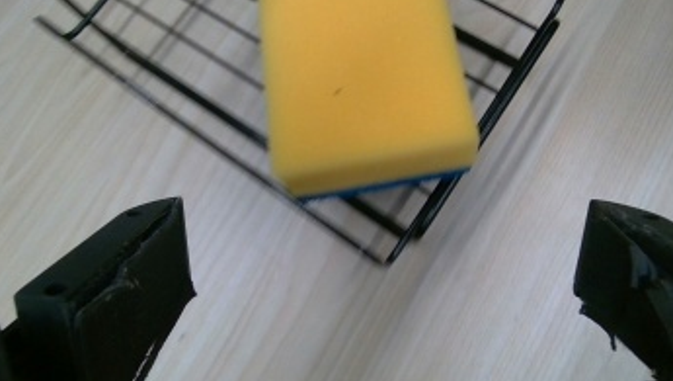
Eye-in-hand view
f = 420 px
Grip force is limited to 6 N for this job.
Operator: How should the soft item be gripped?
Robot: Gently by its sides, without crushing it.
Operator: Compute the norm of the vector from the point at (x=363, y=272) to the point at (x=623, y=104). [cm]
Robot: 15.1
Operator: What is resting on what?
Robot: The yellow sponge is on the black wire rack, which sits on the light wood-grain surface.
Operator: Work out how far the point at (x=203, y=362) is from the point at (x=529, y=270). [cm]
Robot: 15.7
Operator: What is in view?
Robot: A yellow sponge with a blue underside, a black wire rack, a light wood-grain surface and two black gripper fingers.
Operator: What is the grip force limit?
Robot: 6 N
